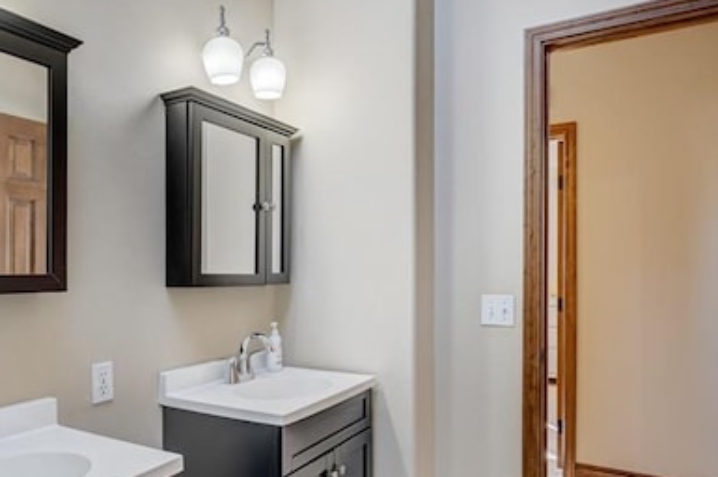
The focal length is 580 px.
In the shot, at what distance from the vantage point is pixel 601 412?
11.6 ft

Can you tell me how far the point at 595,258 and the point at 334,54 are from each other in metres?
2.03

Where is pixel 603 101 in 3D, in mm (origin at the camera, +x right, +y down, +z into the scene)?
(1366, -765, 3634)

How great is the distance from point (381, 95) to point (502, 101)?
1.56 feet

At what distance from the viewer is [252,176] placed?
2.26 meters

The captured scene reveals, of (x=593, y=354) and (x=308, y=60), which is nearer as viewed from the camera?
(x=308, y=60)

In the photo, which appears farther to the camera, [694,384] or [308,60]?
[694,384]

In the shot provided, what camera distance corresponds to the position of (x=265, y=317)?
98.0 inches

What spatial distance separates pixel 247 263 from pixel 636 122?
247 cm

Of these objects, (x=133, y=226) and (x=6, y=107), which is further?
(x=133, y=226)

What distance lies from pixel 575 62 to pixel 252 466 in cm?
306

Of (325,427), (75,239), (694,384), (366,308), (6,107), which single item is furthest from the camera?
(694,384)

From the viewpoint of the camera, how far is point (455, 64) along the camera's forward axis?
2527 mm

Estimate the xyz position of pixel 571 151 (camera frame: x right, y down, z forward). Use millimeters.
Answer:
(1225, -494, 3695)

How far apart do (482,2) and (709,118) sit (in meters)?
1.60

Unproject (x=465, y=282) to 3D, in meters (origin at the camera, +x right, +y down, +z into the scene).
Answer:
(0.42, 0.19, 2.44)

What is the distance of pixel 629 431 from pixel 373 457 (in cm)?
189

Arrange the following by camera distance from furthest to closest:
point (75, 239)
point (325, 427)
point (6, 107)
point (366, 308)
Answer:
1. point (366, 308)
2. point (325, 427)
3. point (75, 239)
4. point (6, 107)

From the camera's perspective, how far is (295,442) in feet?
5.67

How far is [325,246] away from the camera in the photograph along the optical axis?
2452 millimetres

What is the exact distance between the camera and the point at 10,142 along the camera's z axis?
1361 millimetres

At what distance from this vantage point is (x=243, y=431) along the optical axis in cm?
171

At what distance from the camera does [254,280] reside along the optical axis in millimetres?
2232
